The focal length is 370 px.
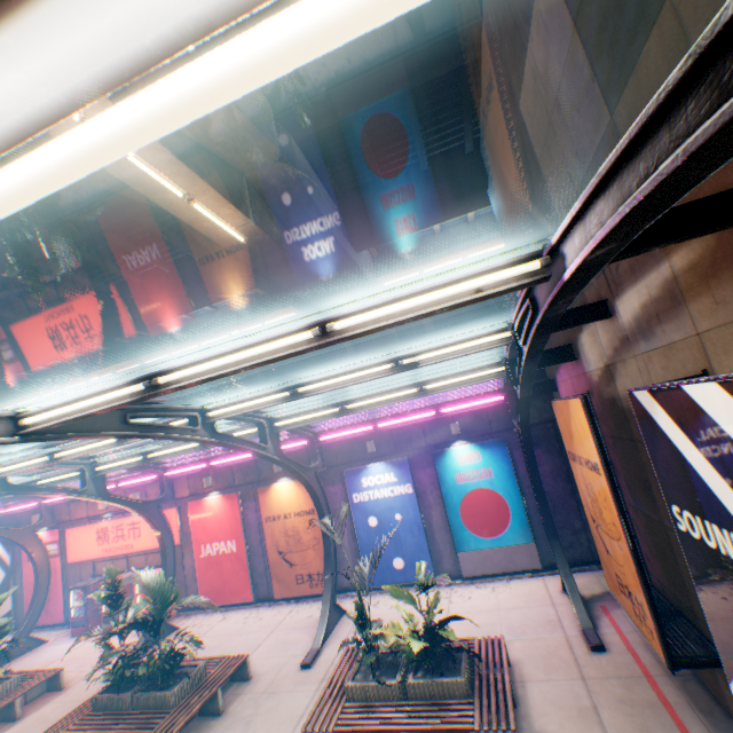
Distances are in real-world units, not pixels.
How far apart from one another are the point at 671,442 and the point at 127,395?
244 inches

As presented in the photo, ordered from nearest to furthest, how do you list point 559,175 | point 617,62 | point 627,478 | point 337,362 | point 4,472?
point 617,62
point 559,175
point 627,478
point 4,472
point 337,362

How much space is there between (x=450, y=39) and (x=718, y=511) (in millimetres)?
13332

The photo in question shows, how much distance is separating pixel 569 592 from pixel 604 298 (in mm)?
7968

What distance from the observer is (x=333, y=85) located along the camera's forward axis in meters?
11.8

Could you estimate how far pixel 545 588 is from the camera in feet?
37.0

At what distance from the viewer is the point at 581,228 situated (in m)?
2.82

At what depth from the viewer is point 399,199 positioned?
14430 millimetres

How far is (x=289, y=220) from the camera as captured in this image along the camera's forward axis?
1274cm

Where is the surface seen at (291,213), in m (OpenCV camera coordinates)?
(-2.56, -5.21, 12.49)

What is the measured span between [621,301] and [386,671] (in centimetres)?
851

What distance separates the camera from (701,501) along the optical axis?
346cm

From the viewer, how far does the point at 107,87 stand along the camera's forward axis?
2.43 feet

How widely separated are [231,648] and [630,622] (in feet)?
37.8

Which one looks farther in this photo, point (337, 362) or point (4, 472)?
point (337, 362)

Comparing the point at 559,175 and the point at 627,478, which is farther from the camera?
the point at 627,478

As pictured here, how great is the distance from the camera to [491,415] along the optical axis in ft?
43.3

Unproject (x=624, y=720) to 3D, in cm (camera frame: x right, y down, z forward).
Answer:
(446, 612, 633)

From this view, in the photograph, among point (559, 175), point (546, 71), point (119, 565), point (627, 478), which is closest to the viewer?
point (546, 71)

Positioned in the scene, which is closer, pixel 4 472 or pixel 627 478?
pixel 627 478

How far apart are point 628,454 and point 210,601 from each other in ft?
34.7

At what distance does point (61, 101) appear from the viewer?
75 cm

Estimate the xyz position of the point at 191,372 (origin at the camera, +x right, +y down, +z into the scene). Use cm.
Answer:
(-207, 7, 434)
